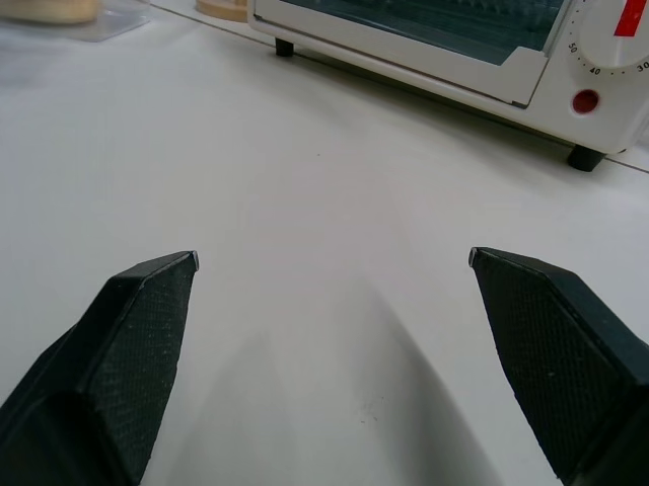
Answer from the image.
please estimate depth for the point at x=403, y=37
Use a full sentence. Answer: The point at x=403, y=37 is at a depth of 0.285 m.
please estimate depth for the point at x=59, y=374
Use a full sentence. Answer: The point at x=59, y=374 is at a depth of 0.057 m.
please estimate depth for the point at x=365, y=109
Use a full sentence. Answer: The point at x=365, y=109 is at a depth of 0.314 m.
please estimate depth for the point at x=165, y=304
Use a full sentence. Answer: The point at x=165, y=304 is at a depth of 0.083 m.
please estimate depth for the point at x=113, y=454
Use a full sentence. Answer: The point at x=113, y=454 is at a depth of 0.061 m.
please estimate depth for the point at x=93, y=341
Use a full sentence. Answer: The point at x=93, y=341 is at a depth of 0.062 m.
